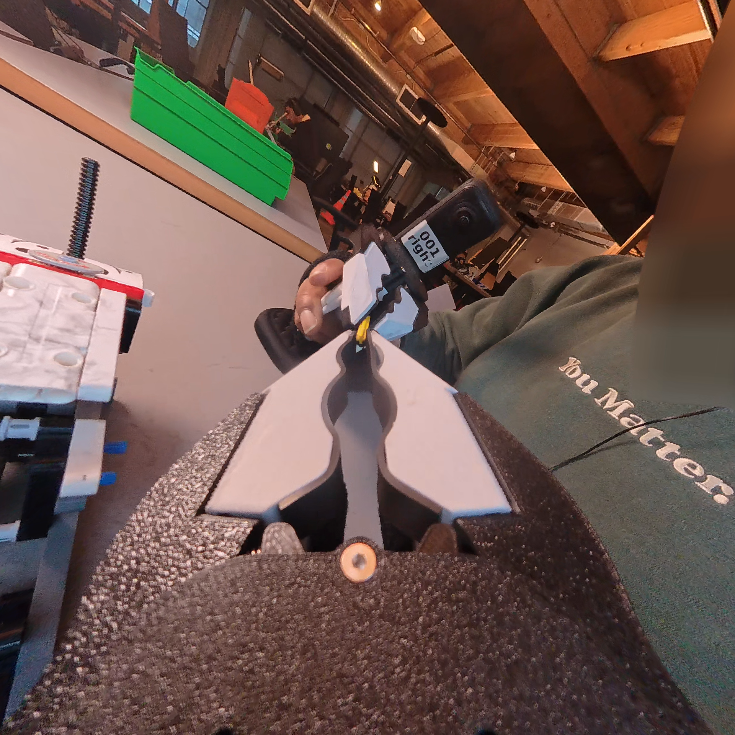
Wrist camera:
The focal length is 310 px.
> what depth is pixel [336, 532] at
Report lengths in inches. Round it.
That's 8 in.
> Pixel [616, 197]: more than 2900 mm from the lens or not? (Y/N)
Y
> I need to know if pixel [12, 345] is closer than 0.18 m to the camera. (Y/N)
Y
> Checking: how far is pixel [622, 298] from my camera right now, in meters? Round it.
Maybe 0.28 m.
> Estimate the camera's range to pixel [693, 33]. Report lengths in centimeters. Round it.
Roughly 235 cm.
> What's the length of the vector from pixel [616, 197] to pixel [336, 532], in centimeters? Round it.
Roughly 552 cm in a straight line.
